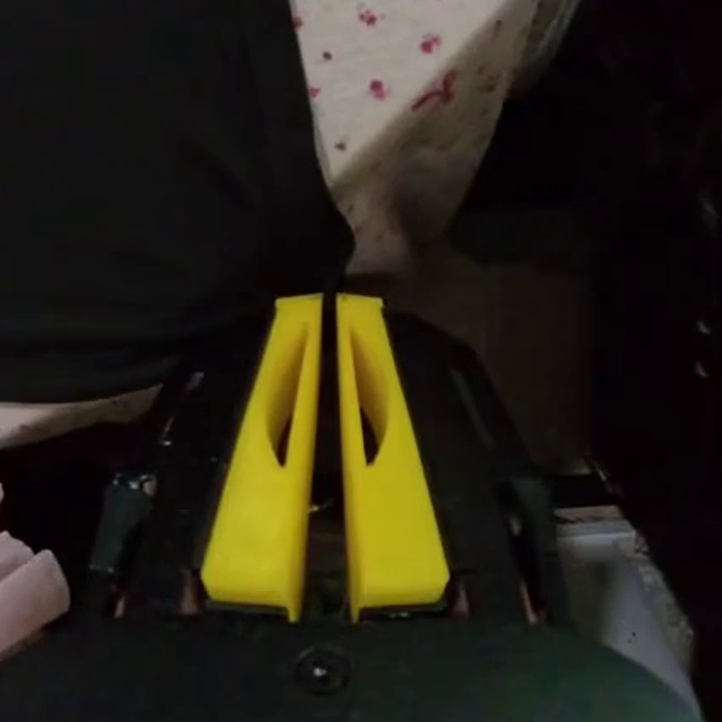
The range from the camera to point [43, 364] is 7.6 inches.
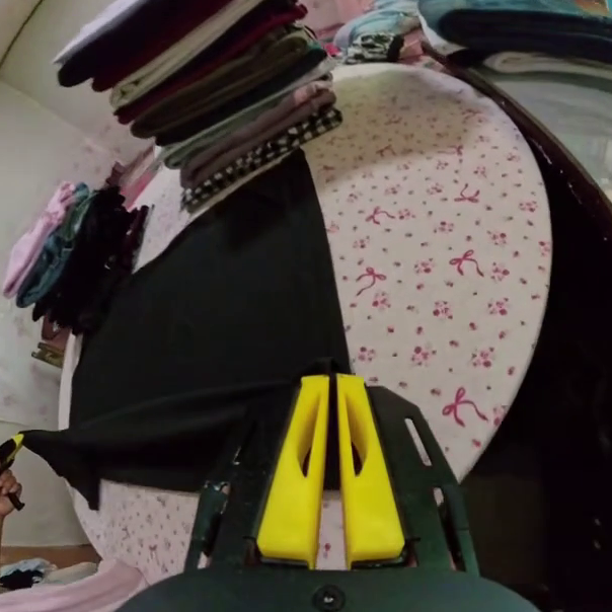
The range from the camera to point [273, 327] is 12.9 inches.
